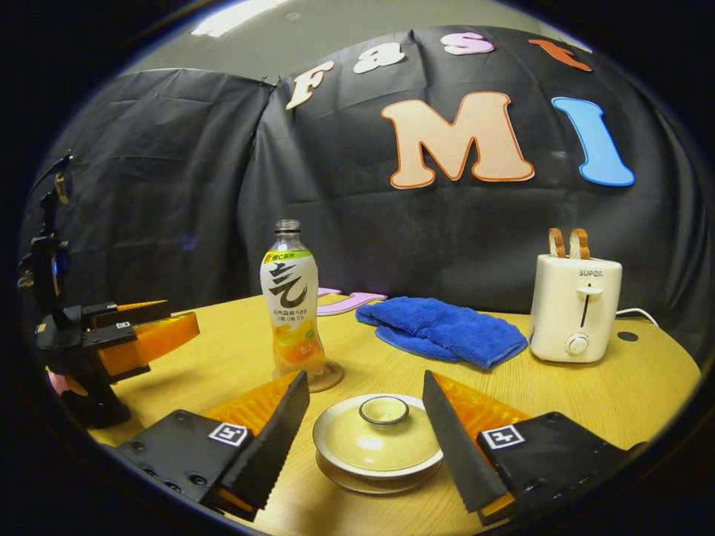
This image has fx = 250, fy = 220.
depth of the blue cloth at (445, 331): 37 cm
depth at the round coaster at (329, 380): 28 cm
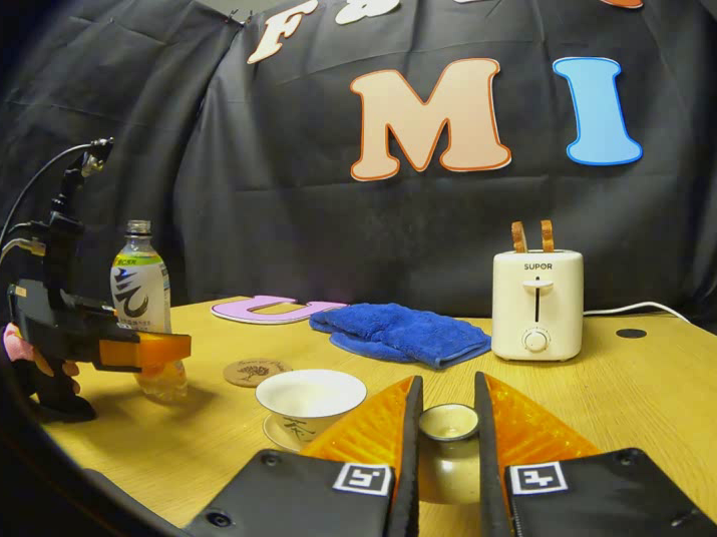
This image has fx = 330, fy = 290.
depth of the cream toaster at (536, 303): 38 cm
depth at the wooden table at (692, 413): 15 cm
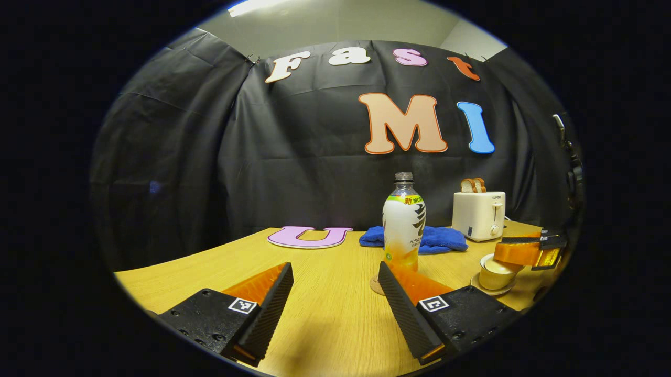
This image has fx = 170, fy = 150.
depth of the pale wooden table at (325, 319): 17 cm
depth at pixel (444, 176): 66 cm
